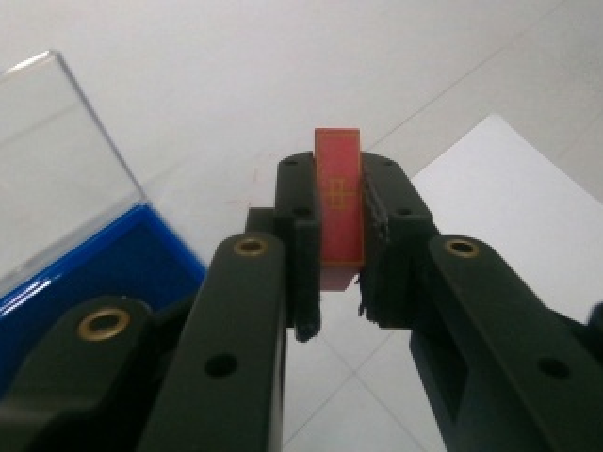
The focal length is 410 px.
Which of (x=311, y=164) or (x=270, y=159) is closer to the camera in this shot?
(x=311, y=164)

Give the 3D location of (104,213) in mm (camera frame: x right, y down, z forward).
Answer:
(-112, -7, 232)

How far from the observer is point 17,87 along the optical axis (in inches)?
10.37

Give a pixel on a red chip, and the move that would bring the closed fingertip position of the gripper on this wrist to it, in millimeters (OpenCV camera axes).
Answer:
[340,200], offset (4, -2, -3)

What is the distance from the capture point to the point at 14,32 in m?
0.285

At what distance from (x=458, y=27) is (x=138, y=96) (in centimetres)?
26.3

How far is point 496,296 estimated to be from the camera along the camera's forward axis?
0.216ft

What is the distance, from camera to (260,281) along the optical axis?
0.070m

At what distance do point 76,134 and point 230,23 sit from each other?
0.144 m

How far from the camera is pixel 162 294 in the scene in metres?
0.201

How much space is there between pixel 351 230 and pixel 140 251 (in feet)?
0.469

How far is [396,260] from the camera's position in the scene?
85 mm

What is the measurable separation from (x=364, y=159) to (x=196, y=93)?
203mm

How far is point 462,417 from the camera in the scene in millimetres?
66

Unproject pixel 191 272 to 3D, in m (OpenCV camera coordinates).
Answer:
(-0.056, 0.023, 0.207)

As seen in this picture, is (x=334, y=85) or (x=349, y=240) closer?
(x=349, y=240)

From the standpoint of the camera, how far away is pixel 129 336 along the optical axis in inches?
2.40

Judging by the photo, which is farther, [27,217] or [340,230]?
[27,217]
